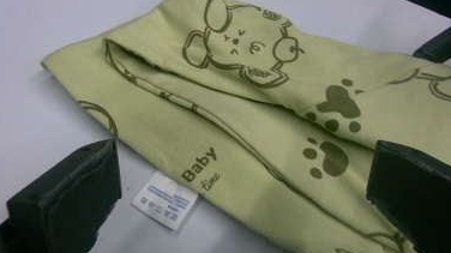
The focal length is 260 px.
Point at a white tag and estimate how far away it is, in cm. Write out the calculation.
Position in the image: (164, 200)
Edges: (143, 187), (187, 213)
Size in pixels = sqrt((187 - 143)^2 + (213 - 187)^2) = 51 px
Physical size ≈ 2.6 cm
Depth = focal length * physical size / size in pixels = 260 * 2.6 / 51 = 13.3 cm
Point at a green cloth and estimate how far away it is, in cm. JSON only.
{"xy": [278, 125], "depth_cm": 15.3}
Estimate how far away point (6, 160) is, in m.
0.124
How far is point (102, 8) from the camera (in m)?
0.205
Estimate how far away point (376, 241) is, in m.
0.120
